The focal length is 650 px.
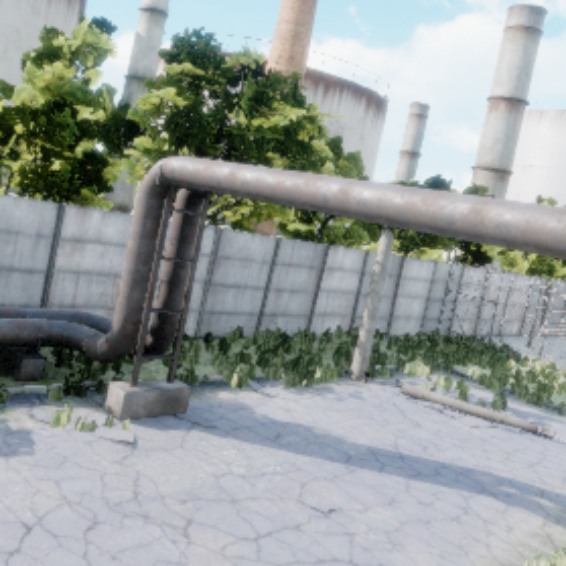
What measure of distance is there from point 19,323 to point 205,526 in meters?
6.42

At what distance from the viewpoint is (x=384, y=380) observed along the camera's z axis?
21.8m

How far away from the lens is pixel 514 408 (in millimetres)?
22003

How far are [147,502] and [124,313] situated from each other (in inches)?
169

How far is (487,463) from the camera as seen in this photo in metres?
15.8

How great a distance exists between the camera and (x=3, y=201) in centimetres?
1543

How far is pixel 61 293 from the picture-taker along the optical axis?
17325 millimetres

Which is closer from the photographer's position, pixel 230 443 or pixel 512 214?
pixel 512 214

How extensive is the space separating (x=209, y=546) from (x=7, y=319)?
6.99 m

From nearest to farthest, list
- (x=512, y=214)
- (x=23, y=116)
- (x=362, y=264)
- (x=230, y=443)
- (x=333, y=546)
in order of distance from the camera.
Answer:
1. (x=512, y=214)
2. (x=333, y=546)
3. (x=230, y=443)
4. (x=23, y=116)
5. (x=362, y=264)

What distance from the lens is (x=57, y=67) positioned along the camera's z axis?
22.7 m

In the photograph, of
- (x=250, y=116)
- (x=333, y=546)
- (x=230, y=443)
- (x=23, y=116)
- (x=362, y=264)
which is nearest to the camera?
(x=333, y=546)

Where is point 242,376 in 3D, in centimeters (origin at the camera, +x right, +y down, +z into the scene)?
(-115, 234, 1701)

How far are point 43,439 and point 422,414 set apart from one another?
35.8 feet

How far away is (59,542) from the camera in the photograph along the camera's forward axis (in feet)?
27.4

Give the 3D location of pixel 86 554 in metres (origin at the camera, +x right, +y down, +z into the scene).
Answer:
(-2.53, 3.39, 8.27)

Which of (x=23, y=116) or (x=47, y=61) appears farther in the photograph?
(x=47, y=61)

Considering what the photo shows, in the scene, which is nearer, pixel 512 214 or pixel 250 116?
pixel 512 214

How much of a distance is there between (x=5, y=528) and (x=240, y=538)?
327 cm

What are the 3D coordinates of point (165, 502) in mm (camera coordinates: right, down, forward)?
(-1866, 3317, 10139)

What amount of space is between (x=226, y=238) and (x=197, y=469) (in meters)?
10.8

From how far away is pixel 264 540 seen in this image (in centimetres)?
980

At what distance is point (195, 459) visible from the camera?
39.3ft
